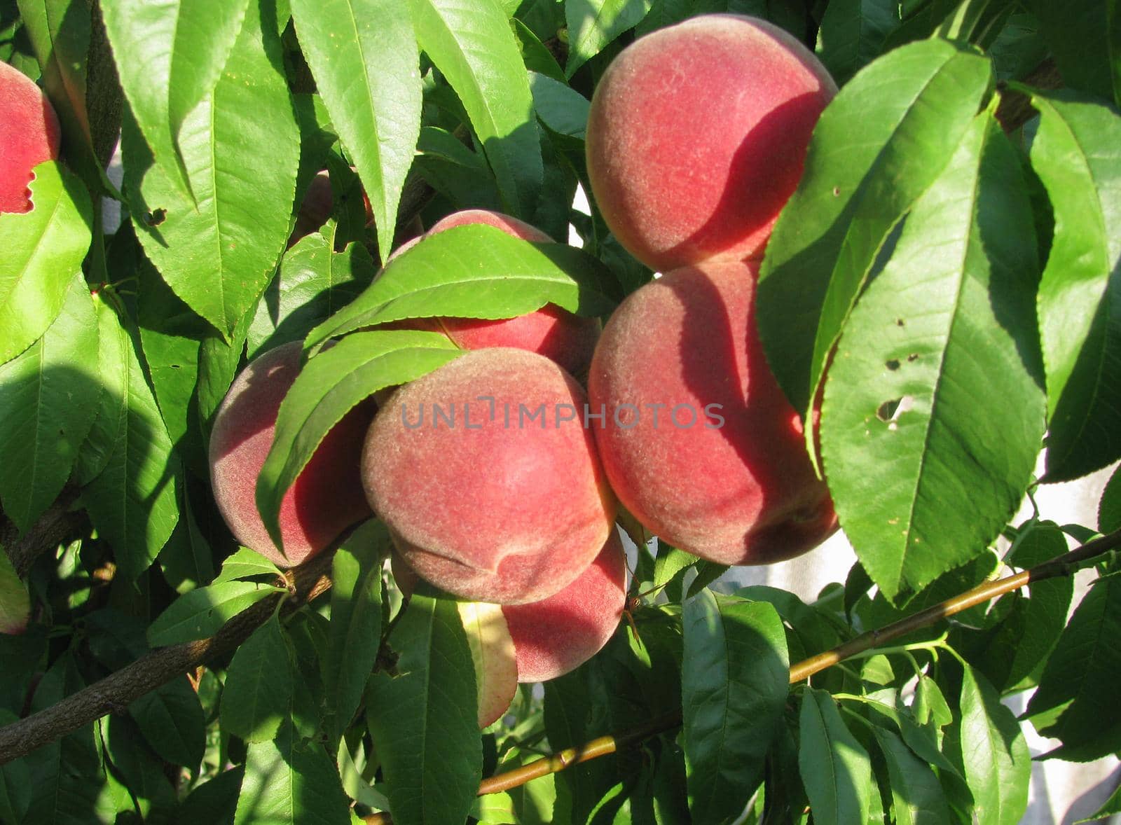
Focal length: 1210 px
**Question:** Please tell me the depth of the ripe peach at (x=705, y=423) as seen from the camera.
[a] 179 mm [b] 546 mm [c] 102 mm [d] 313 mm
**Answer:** [d] 313 mm

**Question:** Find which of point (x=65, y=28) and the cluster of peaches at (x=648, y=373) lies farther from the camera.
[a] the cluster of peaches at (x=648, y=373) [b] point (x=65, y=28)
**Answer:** [b] point (x=65, y=28)

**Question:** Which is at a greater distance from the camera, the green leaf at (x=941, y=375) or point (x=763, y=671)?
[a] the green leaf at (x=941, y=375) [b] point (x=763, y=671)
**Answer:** [b] point (x=763, y=671)

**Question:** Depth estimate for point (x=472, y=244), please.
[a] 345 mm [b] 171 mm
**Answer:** [a] 345 mm

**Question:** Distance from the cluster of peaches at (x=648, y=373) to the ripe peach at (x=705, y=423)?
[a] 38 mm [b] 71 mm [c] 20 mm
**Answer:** [c] 20 mm

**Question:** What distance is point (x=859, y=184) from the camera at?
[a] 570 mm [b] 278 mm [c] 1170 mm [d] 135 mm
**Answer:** [b] 278 mm

